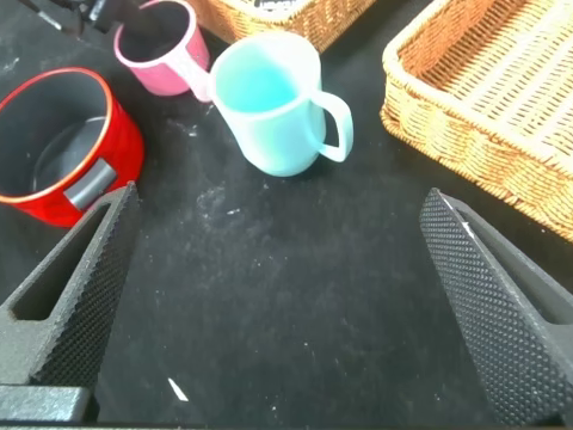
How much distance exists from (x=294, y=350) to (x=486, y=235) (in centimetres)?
21.1

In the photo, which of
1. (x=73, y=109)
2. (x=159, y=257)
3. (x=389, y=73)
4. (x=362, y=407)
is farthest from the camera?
(x=73, y=109)

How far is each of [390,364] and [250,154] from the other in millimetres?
186

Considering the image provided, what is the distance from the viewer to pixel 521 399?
0.081 m

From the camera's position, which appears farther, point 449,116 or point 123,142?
point 123,142

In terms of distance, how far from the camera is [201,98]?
395mm

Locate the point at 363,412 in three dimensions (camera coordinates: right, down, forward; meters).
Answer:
(0.051, 0.132, 0.261)

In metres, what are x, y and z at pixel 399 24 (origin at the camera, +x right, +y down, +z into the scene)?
(0.110, -0.188, 0.394)

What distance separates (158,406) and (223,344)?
0.223 ft

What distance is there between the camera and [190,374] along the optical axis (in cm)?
29.1

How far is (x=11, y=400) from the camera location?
2.38 inches

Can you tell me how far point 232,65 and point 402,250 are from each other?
188mm

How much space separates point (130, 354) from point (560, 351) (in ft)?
1.000

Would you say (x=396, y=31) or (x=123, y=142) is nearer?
(x=123, y=142)

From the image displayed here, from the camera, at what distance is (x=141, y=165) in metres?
0.380

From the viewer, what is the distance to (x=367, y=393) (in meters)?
0.266

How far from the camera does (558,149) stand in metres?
0.305

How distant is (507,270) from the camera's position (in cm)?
9.5

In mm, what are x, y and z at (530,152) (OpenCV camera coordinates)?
(144, -37, 243)

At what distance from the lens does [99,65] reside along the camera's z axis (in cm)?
45.7

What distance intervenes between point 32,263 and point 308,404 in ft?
0.950

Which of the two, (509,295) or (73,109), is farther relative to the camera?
(73,109)

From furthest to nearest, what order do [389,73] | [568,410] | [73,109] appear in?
[73,109]
[389,73]
[568,410]
